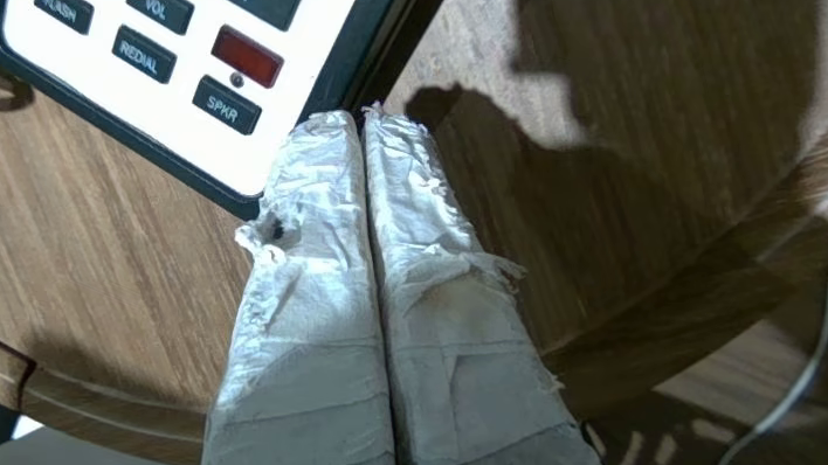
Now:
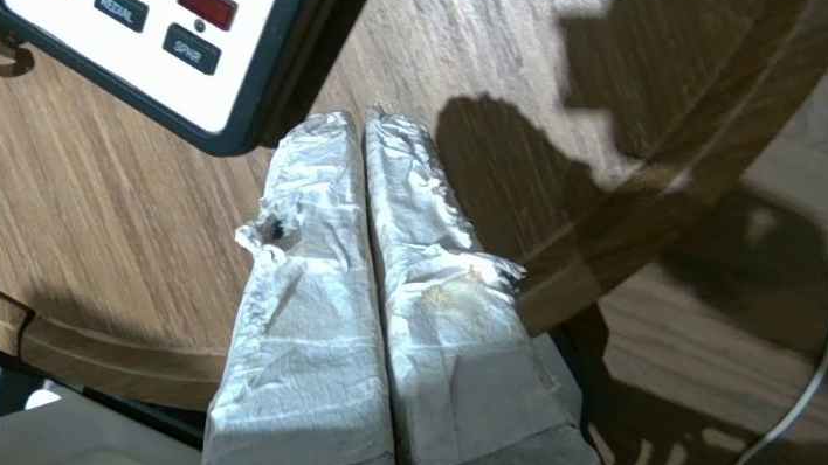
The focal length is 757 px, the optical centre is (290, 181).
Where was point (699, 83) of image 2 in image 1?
[795, 148]
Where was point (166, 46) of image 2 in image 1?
[197, 100]
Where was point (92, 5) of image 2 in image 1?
[110, 51]
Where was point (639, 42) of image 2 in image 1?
[728, 101]
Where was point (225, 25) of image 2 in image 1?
[267, 81]
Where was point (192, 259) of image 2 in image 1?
[213, 315]
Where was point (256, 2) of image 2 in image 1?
[306, 59]
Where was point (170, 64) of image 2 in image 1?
[201, 121]
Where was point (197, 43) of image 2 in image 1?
[233, 100]
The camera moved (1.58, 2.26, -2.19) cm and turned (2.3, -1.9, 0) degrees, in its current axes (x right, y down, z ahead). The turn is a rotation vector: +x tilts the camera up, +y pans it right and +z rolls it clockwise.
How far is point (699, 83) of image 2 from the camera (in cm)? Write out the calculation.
In image 1: (795, 148)
Lens distortion: small
Corrected for the turn = (795, 148) rotated by (-2.3, 1.9, 0) degrees = (832, 178)
Parallax in x = 832 - 699 = 133 px
Pixels from centre = 832 - 290 = 542 px
Depth = (focal length * move right - pixels from centre * move ahead) / parallax = (757 * 1.58 - 542 * (-2.19)) / 133 = (1196.06 - (-1186.98)) / 133 = 2383.04 / 133 = 17.9 cm
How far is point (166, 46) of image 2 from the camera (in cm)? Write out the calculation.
In image 1: (197, 100)
Lens distortion: small
Corrected for the turn = (197, 100) rotated by (-2.3, 1.9, 0) degrees = (223, 131)
Parallax in y = 131 - 46 = 85 px
Pixels from centre = 131 - 181 = -50 px
Depth = (focal length * move down - pixels from centre * move ahead) / parallax = (757 * 2.26 - (-50) * (-2.19)) / 85 = (1710.82 - 109.5) / 85 = 1601.32 / 85 = 18.8 cm
